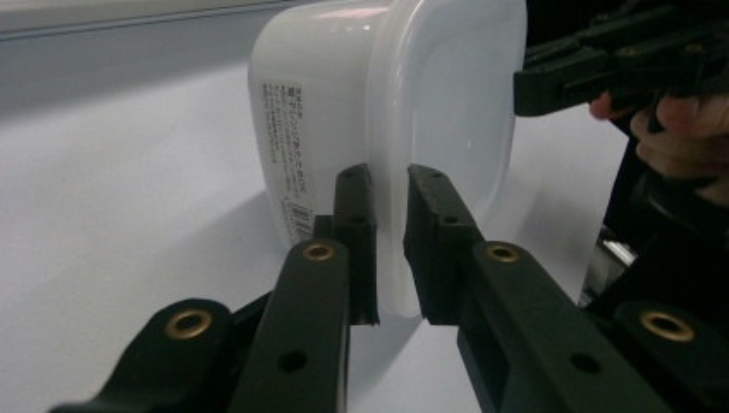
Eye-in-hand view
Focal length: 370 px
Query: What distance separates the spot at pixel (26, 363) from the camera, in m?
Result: Maybe 0.115 metres.
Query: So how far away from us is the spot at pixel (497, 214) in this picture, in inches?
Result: About 10.5 inches.
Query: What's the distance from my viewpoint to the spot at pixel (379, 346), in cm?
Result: Maybe 17.0 centimetres.
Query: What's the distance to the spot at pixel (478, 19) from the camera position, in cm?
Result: It's about 14.9 centimetres away.
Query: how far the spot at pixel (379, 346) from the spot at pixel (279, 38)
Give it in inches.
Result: About 5.4 inches apart.
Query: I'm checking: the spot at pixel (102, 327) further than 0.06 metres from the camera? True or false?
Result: True
